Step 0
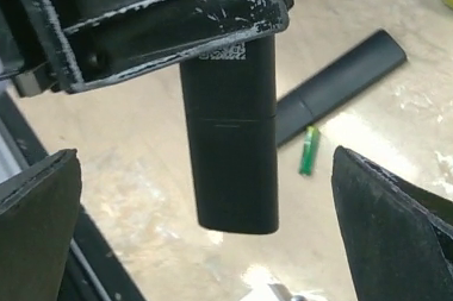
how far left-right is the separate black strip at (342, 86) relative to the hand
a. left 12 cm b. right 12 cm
b.
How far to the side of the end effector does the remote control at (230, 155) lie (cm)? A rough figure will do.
right 1 cm
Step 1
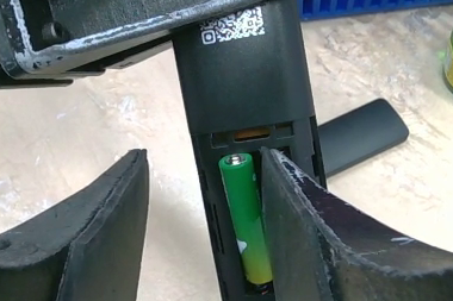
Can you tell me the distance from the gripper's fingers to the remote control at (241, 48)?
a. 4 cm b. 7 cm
a.
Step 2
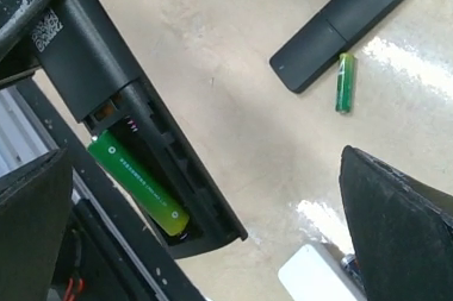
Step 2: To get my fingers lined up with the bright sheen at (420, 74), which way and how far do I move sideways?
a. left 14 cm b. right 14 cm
b.
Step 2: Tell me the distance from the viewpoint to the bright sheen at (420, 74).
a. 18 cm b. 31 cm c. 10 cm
b.
